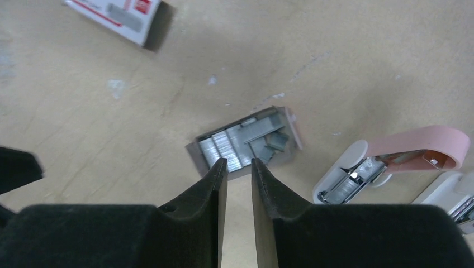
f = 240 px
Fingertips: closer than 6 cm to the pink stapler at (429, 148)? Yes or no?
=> no
